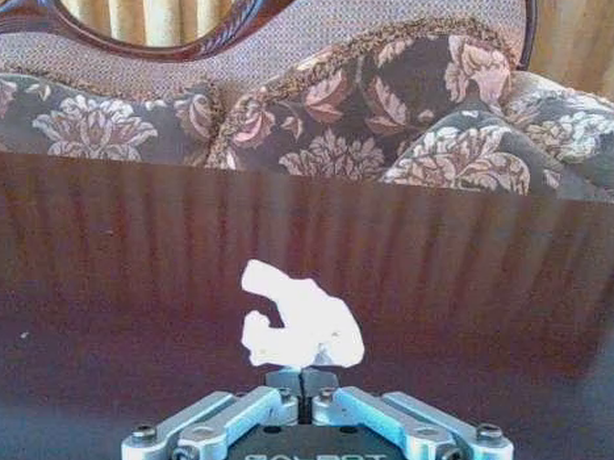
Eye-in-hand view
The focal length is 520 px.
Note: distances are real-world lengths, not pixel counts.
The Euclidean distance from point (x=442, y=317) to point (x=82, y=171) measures 30 centimetres.
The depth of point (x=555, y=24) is 200 centimetres.
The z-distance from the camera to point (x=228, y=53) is 151 centimetres.
